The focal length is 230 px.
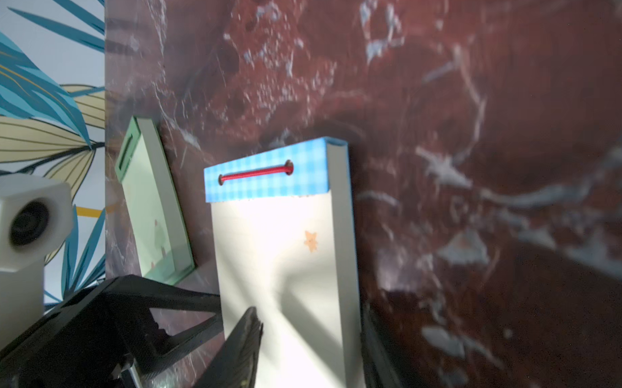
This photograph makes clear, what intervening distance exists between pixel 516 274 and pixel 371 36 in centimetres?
9.0

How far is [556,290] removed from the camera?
2.49 inches

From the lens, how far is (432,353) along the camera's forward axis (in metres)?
0.08

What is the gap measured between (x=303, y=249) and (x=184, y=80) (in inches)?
6.85

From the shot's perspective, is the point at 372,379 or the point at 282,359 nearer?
the point at 372,379

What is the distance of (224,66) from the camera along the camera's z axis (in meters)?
0.15

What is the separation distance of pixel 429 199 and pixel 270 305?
8.3 cm

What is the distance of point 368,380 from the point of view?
0.09 metres

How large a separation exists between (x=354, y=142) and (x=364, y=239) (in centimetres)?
3.9

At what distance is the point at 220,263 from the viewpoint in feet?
0.46

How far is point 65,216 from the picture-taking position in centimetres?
10.7

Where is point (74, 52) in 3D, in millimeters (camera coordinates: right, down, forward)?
(-376, -209, 349)

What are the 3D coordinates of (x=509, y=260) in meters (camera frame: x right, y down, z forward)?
(0.059, 0.018, 0.069)

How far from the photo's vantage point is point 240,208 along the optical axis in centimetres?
12.1

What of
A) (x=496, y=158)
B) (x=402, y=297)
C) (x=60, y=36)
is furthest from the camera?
(x=60, y=36)

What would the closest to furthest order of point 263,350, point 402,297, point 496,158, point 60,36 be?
1. point 496,158
2. point 402,297
3. point 263,350
4. point 60,36

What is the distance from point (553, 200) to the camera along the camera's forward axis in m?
0.06

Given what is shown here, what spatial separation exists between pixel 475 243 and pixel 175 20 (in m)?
0.25

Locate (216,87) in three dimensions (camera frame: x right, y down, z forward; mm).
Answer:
(-66, -69, 156)

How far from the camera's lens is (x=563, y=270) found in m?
0.06

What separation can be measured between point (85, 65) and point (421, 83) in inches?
20.59

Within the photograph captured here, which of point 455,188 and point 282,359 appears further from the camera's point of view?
point 282,359

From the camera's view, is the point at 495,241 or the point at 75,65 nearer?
the point at 495,241
